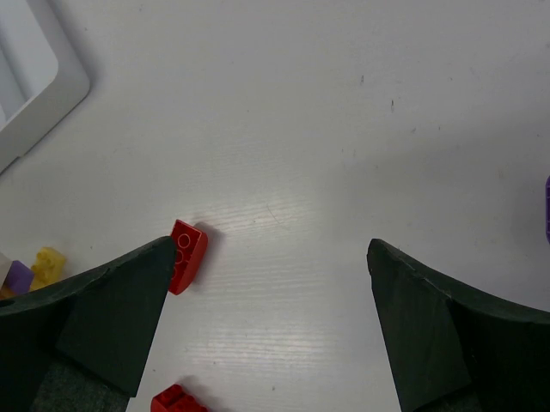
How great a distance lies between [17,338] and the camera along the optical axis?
63mm

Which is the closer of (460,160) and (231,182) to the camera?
(460,160)

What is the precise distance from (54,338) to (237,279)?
24.5 centimetres

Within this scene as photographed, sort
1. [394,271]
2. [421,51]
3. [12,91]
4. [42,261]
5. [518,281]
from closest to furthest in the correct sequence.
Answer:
1. [394,271]
2. [518,281]
3. [421,51]
4. [42,261]
5. [12,91]

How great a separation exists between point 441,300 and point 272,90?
28.3cm

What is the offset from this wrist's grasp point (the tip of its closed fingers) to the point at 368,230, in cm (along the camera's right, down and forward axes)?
(7.8, 0.4, 13.5)

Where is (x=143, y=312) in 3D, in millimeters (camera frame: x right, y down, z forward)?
(-48, 38, 117)

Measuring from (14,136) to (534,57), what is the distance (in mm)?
524

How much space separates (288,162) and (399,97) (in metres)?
0.11

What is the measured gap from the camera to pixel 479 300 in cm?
7.9

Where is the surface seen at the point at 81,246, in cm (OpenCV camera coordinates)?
(-22.4, 4.8, 37.4)

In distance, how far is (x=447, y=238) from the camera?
26.5 cm

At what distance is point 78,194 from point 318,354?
31.4 centimetres

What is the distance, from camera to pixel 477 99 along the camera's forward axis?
0.886 ft

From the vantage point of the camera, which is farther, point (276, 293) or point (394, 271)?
point (276, 293)

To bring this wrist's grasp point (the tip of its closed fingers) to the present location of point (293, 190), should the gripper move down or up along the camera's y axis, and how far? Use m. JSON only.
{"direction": "up", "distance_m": 0.031}

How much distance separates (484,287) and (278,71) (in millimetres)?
258

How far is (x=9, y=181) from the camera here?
42.0 cm

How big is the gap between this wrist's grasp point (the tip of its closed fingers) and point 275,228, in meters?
0.16

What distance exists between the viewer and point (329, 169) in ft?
0.98

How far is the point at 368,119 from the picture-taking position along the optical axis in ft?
0.97

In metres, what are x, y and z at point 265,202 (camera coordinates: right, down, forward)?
(-0.015, -0.001, 0.315)

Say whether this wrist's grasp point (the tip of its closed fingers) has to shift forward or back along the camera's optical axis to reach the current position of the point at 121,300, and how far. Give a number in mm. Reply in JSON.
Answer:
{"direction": "back", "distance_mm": 47}

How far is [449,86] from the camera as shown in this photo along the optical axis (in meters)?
0.28

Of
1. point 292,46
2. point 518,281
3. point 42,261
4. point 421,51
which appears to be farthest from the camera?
point 42,261

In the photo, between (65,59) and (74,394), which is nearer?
(74,394)

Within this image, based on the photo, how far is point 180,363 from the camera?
0.32m
